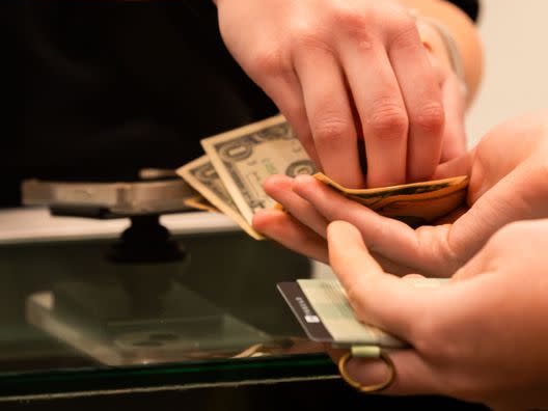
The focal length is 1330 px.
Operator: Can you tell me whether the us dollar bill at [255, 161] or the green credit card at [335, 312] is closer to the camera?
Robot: the green credit card
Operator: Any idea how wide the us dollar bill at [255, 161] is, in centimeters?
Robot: 6.2cm
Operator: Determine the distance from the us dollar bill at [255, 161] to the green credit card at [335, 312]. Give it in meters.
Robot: 0.246m
